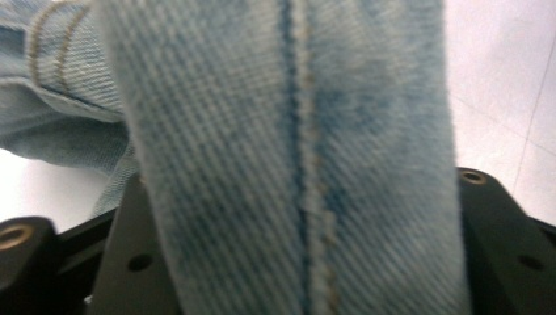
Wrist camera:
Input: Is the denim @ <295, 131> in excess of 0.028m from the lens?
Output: yes
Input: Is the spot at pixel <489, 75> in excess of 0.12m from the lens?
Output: yes
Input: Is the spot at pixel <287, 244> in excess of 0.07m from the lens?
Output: no
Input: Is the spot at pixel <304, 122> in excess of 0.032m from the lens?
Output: yes
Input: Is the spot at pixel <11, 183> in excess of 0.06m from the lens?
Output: yes
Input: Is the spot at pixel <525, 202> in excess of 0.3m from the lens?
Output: no
